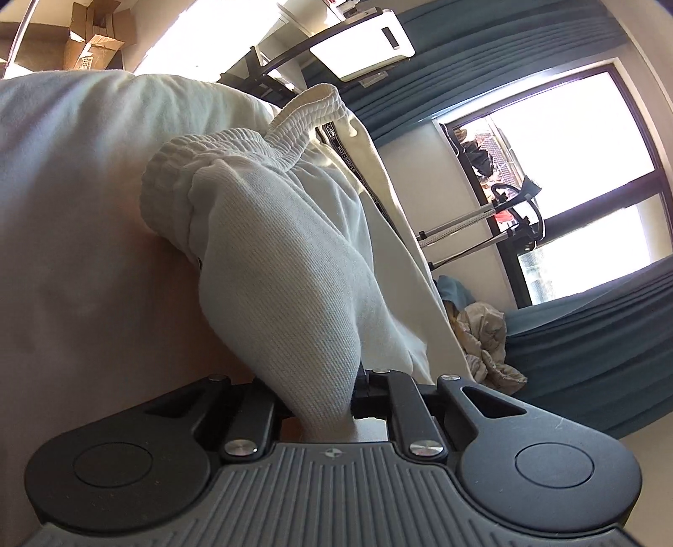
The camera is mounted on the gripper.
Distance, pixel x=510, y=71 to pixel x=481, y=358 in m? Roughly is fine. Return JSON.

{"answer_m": 1.5}

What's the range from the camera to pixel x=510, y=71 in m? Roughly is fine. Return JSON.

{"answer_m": 1.2}

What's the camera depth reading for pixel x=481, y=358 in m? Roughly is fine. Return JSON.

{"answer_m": 1.3}

